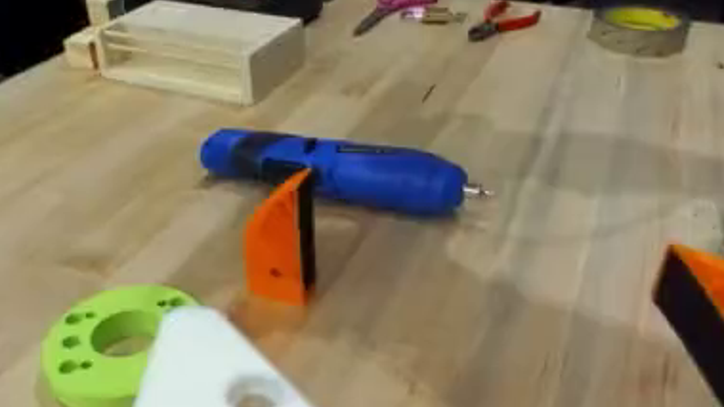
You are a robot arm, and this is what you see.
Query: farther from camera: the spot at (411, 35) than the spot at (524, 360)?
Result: Yes
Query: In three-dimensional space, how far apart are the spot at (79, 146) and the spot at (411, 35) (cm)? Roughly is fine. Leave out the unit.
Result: 42
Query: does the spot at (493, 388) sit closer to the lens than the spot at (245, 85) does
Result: Yes
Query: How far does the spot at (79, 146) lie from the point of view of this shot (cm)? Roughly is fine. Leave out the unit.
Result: 60
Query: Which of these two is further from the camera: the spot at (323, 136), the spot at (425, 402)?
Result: spot at (323, 136)
